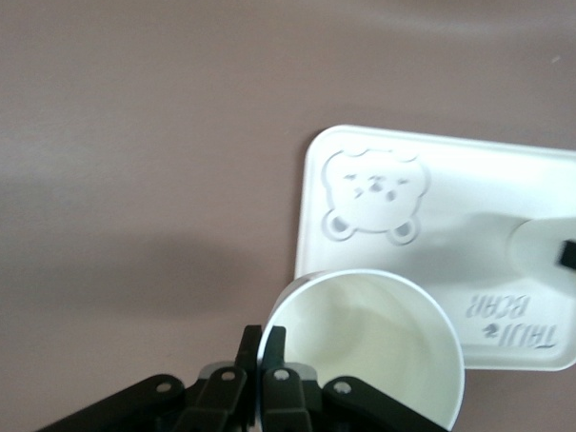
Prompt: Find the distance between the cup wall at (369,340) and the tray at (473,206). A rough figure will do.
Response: around 22 centimetres

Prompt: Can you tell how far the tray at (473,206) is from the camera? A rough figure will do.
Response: around 36 centimetres

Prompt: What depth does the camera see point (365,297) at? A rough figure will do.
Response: around 20 centimetres

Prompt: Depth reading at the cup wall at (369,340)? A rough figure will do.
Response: around 20 centimetres

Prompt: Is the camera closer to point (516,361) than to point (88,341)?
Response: no

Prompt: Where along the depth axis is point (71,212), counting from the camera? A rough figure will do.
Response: around 31 centimetres

